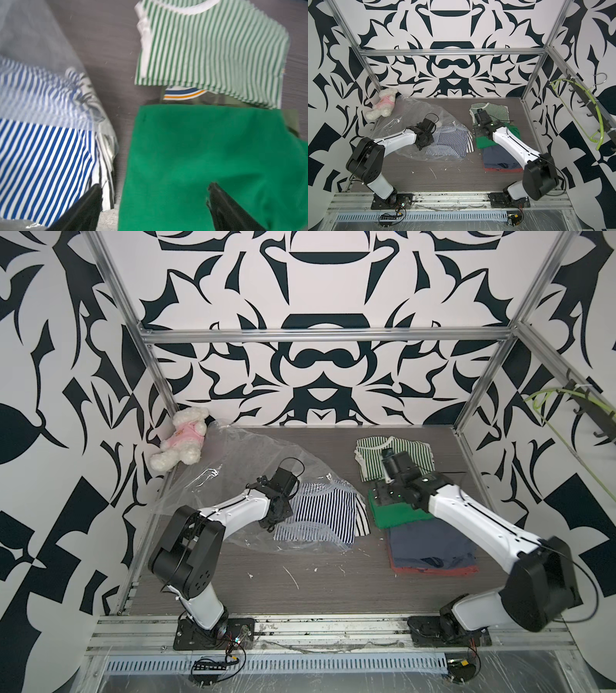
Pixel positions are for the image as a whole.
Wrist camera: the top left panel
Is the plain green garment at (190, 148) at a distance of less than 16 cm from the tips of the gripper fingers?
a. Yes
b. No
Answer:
a
